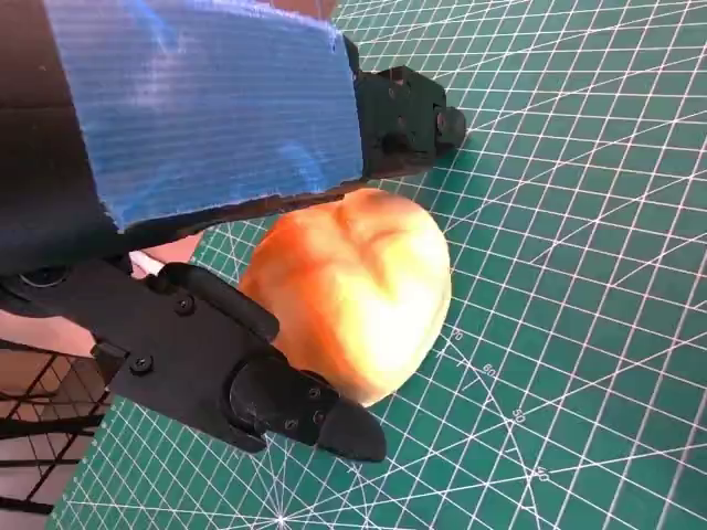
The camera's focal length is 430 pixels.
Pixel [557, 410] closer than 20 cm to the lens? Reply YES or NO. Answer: YES.
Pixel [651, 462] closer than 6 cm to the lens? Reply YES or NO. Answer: NO.
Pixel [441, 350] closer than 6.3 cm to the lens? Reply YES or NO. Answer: NO.
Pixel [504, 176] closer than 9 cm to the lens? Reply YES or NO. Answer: NO.
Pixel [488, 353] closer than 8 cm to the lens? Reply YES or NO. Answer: NO.
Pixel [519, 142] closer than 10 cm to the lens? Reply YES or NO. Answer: NO.
